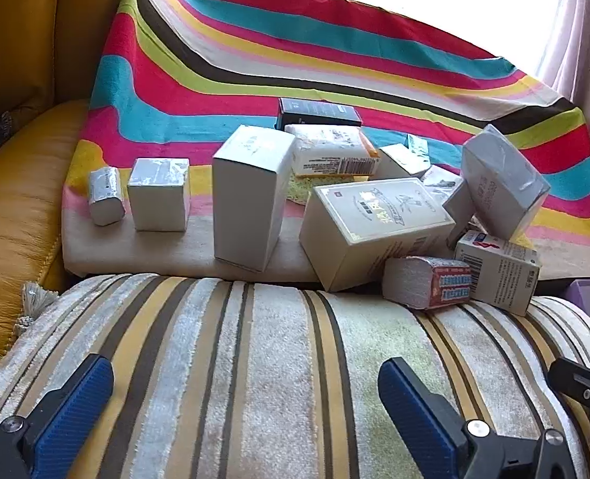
<question>Taking the point at (286, 472) as the closer one, how much farther is the point at (283, 192)? (Unit: millimetres) Format: JSON</question>
<answer>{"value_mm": 107}</answer>
<question>is the point at (36, 260) further away than 400 mm from cam
Format: JSON</question>
<answer>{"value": false}</answer>
<question>Please report the distance between the lens and the point at (369, 209). (Unit: millimetres) Format: JSON</question>
<answer>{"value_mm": 199}</answer>
<question>The point at (409, 416): more than 40 mm from the lens or not? Format: JSON</question>
<answer>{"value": true}</answer>
<question>how far apart the point at (36, 260) and the point at (369, 209)
(Unit: millimetres) Format: JSON</question>
<answer>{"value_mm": 238}</answer>
<question>Between the point at (62, 202) and the point at (245, 403), which is further from where the shot was taken? Format: JSON</question>
<answer>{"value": "point at (62, 202)"}</answer>
